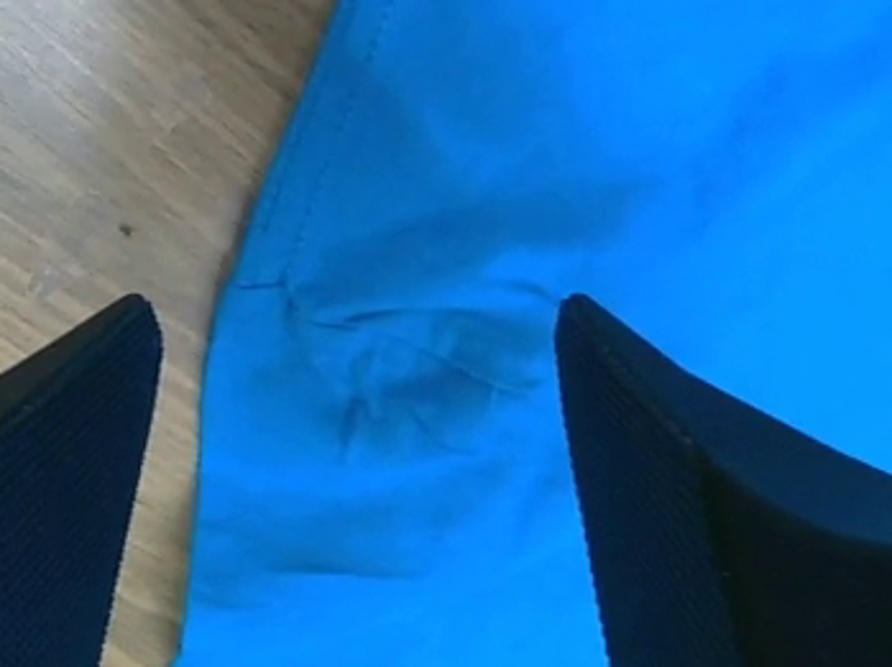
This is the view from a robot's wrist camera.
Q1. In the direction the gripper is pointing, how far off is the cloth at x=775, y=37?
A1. Roughly 5.0 cm ahead of the tips.

